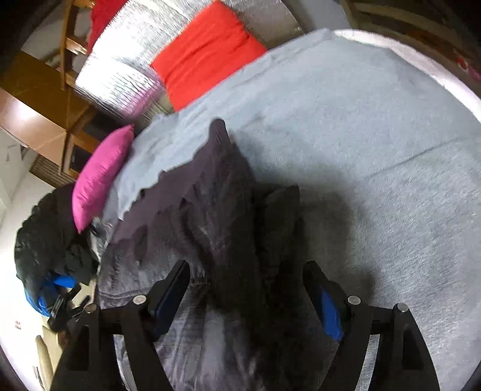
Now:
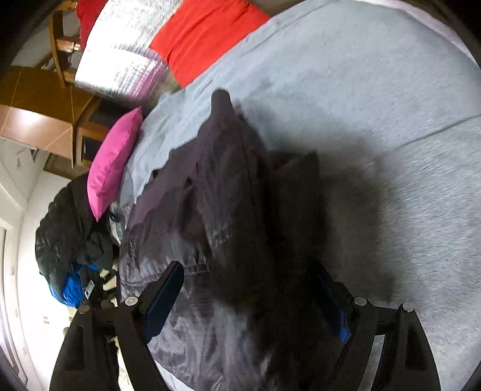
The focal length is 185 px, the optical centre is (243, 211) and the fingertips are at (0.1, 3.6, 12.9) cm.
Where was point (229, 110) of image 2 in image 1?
[226, 138]
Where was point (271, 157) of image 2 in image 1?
[257, 186]
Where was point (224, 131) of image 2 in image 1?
[224, 155]
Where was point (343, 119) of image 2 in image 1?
[323, 154]
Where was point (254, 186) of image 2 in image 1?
[248, 207]
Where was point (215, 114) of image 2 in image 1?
[214, 140]
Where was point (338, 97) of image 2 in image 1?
[321, 133]
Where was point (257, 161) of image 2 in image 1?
[251, 186]
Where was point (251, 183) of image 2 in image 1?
[246, 204]
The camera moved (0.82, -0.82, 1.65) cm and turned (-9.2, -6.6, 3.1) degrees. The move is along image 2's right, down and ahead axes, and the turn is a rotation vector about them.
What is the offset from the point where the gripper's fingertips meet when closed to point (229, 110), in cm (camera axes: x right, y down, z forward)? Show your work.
In image 1: (226, 138)
Lens distortion: too large to triangulate
Estimated depth ≈ 15.6 cm
Right of the camera ≈ -1.3 cm
Down from the camera ≈ -9.5 cm
Offset = (right, down, depth) - fingertips = (-1.3, -9.5, 15.6) - (0.1, 3.6, 12.9) = (-1.4, -13.1, 2.7) cm
Would the fingertips close on that exact spot? no
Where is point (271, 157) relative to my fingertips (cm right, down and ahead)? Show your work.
In image 1: (257, 186)
Lens distortion: small
Without the rotation = (257, 186) rotated by (9.2, 6.6, -3.1) degrees = (277, 153)
Shift in x = 277 - 271 = 6 px, too small to triangulate
Estimated depth ≈ 14.7 cm
Right of the camera = (x - centre x) × depth / focal length = (271 - 243) × 14.7 / 185 = 2.2 cm
Down from the camera = (y - centre y) × depth / focal length = (157 - 211) × 14.7 / 185 = -4.3 cm
Offset = (right, down, depth) - fingertips = (2.2, -4.3, 14.7) - (0.1, 3.6, 12.9) = (2.1, -7.9, 1.8) cm
Would the fingertips close on that exact spot? no
